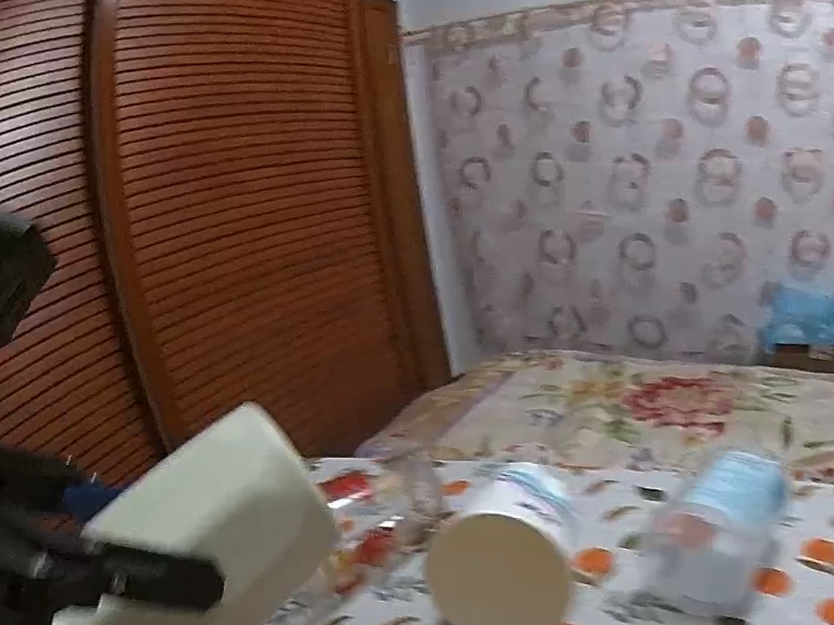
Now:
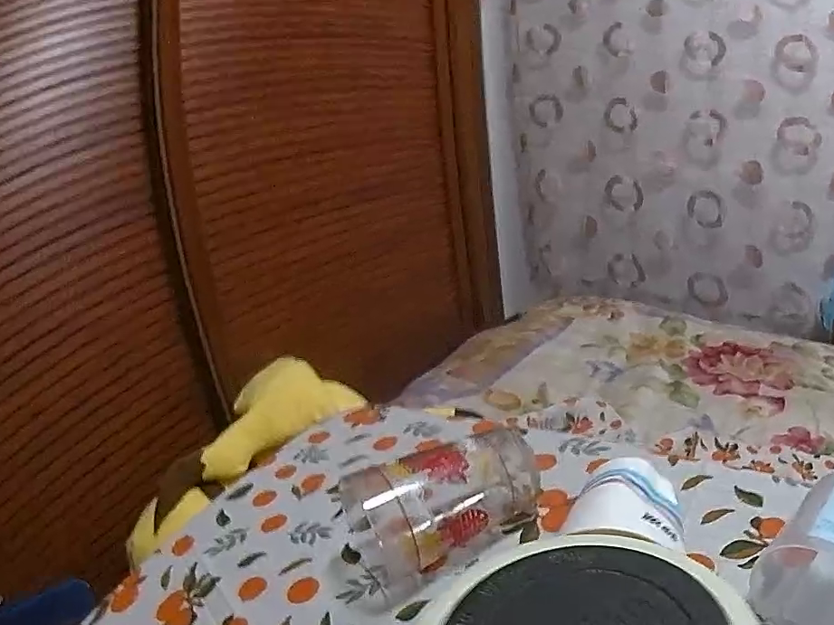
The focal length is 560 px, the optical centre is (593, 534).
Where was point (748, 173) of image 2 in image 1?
[674, 211]
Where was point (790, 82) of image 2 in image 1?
[706, 116]
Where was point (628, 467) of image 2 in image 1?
[516, 470]
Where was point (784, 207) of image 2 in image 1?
[713, 240]
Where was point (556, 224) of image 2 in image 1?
[495, 285]
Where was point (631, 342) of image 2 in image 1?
[571, 388]
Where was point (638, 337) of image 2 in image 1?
[578, 383]
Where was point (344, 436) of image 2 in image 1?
hidden
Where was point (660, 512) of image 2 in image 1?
[540, 502]
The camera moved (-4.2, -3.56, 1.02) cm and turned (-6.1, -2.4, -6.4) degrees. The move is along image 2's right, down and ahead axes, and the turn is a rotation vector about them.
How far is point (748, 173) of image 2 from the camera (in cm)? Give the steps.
Same point in image 1: (674, 211)
Lens distortion: too large to triangulate
Depth ≈ 162.8 cm
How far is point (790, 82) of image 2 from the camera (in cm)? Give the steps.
Same point in image 1: (706, 116)
Lens distortion: too large to triangulate
Depth ≈ 134.7 cm
